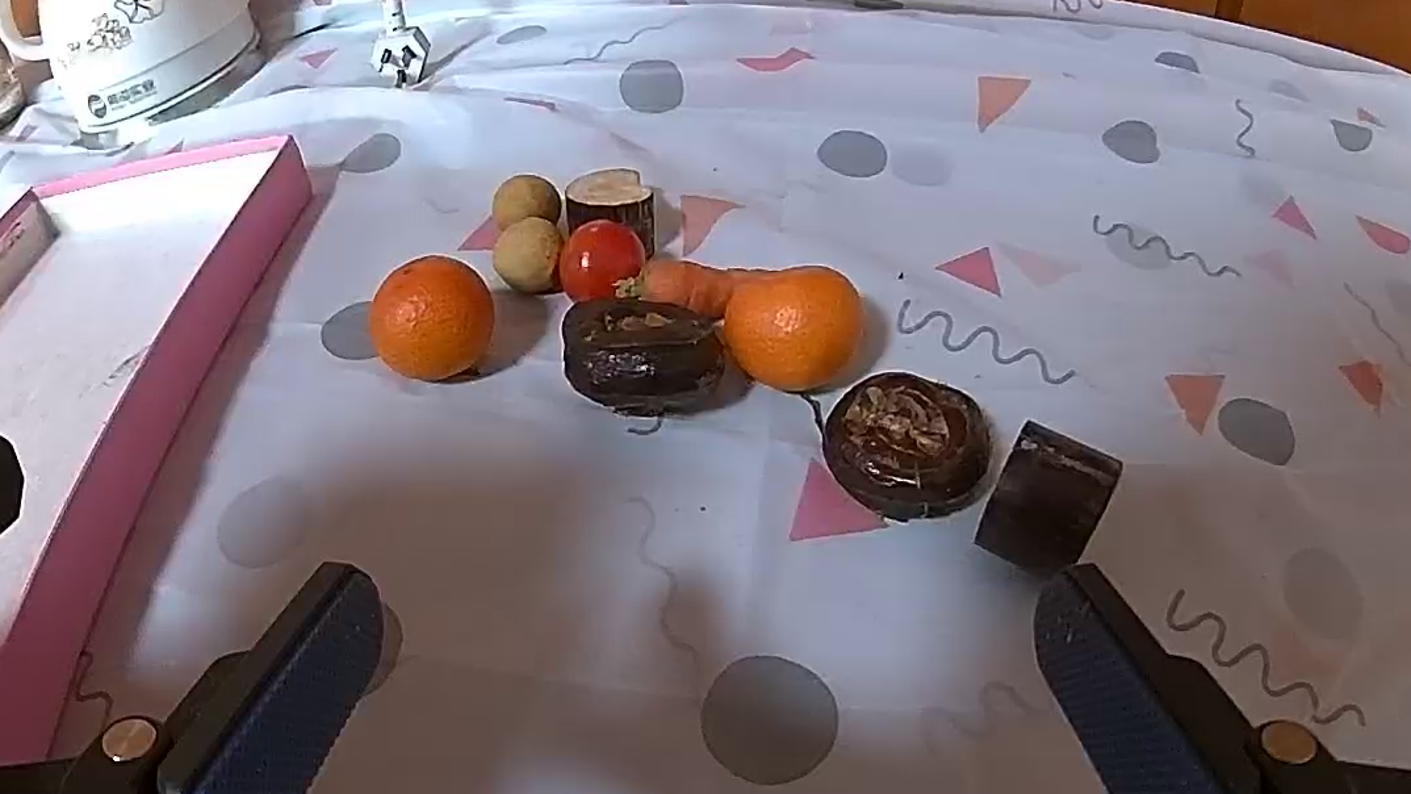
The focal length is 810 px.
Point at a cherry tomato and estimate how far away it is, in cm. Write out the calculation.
Position in the image: (603, 250)
Opposite edges: (562, 287), (633, 230)
Apparent size = sqrt((633 - 562)**2 + (287 - 230)**2) = 91 px
Physical size ~ 3.0 cm
Distance = focal length * physical size / apparent size = 810 * 3.0 / 91 = 26.7 cm
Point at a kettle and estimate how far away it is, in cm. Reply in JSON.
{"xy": [143, 1], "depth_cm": 36.8}
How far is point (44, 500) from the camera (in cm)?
20.0
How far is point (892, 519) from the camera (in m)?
0.206
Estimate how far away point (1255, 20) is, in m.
0.425
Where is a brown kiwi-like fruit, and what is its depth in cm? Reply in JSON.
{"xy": [909, 446], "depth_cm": 19.9}
